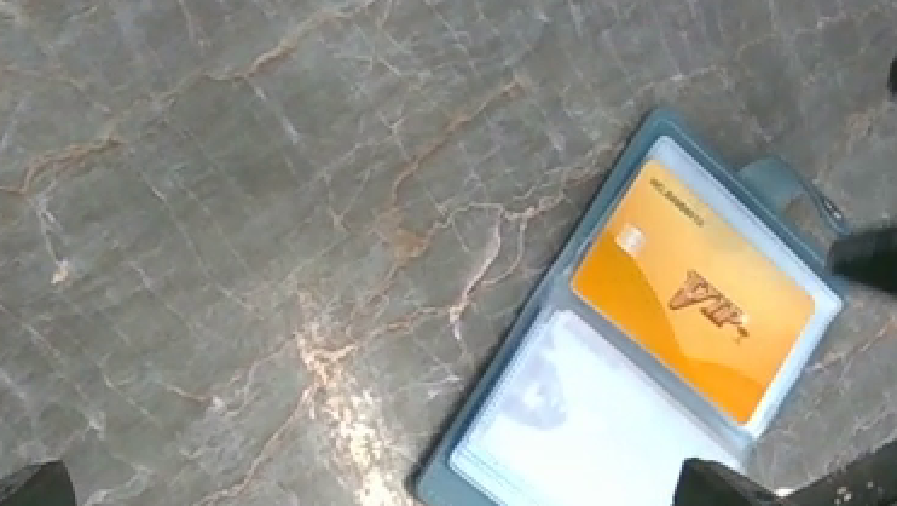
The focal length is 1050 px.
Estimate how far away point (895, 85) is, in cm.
29.8
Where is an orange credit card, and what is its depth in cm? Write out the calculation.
Position in the image: (673, 279)
Edges: (650, 352), (744, 235)
Span in the image = sqrt((744 - 650)^2 + (352 - 235)^2) = 150 px
Physical span ≈ 5.4 cm
Depth = focal length * physical span / span in the image = 1050 * 5.4 / 150 = 37.8 cm
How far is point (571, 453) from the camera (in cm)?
34.5
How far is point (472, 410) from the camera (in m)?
0.336
